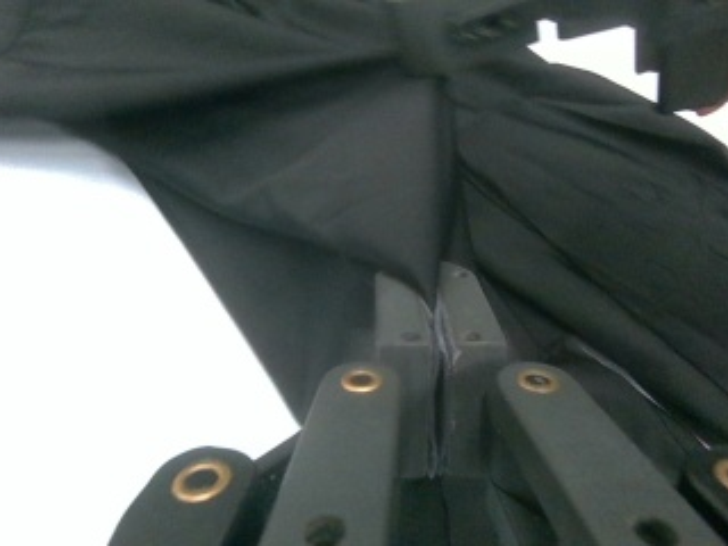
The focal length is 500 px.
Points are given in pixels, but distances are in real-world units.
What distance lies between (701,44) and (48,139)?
0.207 meters

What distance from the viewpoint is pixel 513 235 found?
20.9cm

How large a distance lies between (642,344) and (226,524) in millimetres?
180

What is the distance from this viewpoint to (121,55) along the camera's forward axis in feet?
0.643

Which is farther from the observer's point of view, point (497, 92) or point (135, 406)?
point (497, 92)

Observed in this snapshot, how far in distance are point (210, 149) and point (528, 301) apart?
0.133 metres

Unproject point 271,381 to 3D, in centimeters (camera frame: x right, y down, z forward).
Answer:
(-2.6, 3.1, 14.2)

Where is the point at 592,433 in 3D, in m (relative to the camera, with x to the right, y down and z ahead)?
(0.028, 0.020, 0.060)

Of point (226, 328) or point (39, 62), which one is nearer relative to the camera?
point (226, 328)

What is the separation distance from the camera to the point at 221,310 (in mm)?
158

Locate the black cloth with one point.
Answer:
(415, 171)

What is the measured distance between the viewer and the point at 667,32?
0.378ft

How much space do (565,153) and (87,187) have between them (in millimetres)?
217

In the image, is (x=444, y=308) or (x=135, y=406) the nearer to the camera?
(x=444, y=308)

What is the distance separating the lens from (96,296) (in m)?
0.152

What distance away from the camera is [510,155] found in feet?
0.794

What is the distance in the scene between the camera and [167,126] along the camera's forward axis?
187 millimetres

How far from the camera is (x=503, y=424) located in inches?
2.66
